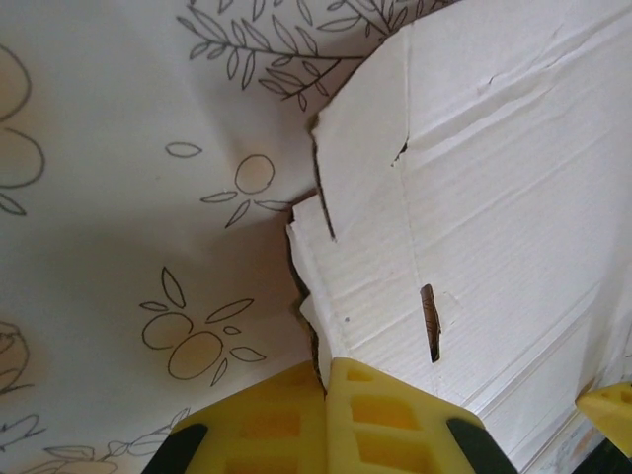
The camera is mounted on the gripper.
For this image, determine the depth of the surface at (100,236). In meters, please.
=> 0.065 m.
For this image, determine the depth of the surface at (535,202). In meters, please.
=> 0.141 m.
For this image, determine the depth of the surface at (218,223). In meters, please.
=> 0.076 m.
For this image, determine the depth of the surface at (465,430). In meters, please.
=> 0.061 m.
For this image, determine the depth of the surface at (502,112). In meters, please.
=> 0.111 m.
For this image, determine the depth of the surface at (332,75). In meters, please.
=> 0.077 m.
